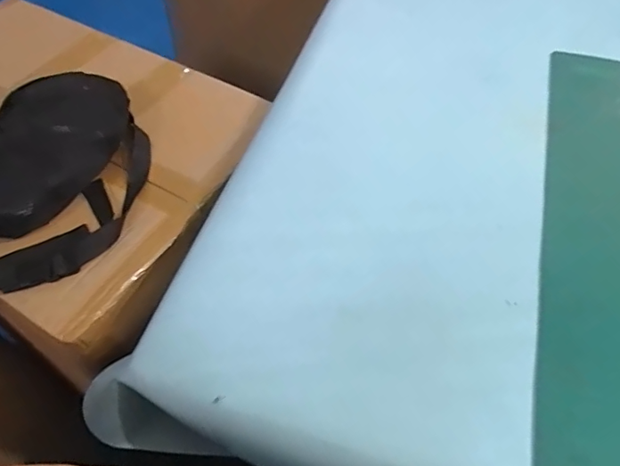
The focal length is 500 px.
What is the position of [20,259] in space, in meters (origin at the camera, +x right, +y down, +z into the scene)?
(-0.317, 0.029, 0.538)

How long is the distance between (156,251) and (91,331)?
0.109 m

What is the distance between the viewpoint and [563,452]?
39.8 cm

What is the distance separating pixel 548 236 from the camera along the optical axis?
534 millimetres

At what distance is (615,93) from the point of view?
652 millimetres

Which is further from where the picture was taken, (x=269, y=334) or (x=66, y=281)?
(x=66, y=281)

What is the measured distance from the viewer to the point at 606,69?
68.5 centimetres

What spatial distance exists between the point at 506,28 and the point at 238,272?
0.536 m

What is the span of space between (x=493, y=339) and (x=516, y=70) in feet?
1.292

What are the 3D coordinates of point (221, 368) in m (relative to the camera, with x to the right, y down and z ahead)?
(-0.078, 0.118, 0.438)

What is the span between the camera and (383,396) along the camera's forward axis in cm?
43.1

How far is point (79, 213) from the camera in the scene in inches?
22.97

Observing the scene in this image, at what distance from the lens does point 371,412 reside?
0.422m

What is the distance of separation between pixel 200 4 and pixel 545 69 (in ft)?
3.486

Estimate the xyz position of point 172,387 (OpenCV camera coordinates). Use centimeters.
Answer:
(-11.8, 13.1, 42.7)

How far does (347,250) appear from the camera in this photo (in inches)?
19.97

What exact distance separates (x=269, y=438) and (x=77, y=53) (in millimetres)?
654

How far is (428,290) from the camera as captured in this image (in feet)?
1.603

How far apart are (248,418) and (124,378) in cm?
11.2

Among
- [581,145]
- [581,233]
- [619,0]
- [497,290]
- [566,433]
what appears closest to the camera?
[566,433]

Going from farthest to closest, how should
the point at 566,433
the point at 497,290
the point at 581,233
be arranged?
the point at 581,233 > the point at 497,290 > the point at 566,433

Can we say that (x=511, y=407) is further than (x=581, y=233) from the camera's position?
No

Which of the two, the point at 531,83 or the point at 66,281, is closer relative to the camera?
the point at 66,281
